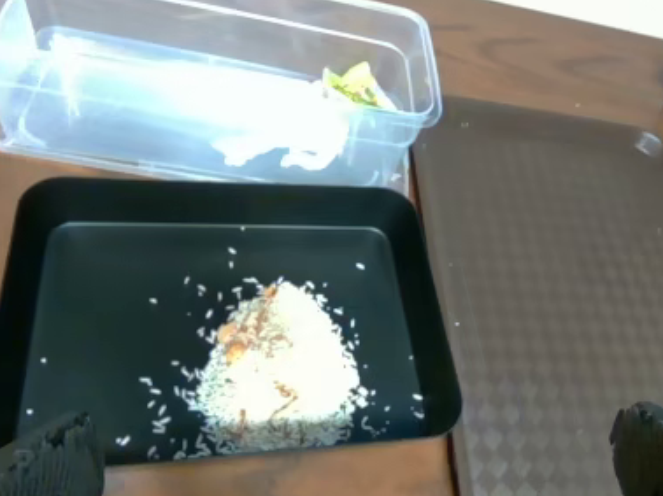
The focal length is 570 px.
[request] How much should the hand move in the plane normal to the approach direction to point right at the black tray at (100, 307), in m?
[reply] 0.165 m to the left, 0.133 m down
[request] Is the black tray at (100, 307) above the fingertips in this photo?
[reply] Yes
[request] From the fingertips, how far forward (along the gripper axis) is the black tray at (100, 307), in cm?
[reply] Around 24.1 cm
